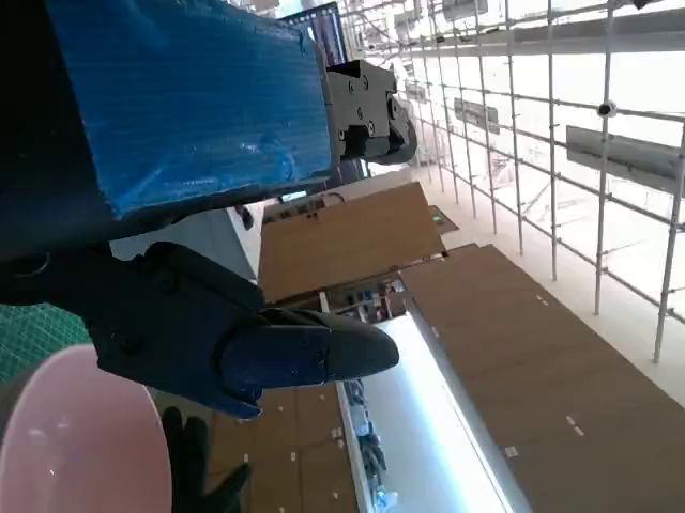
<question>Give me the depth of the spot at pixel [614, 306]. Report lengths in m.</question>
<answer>3.00 m</answer>
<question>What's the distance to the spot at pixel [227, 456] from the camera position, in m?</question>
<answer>2.36 m</answer>
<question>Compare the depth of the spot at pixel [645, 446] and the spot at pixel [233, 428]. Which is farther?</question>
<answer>the spot at pixel [233, 428]</answer>
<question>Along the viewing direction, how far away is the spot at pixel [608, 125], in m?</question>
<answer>2.87 m</answer>
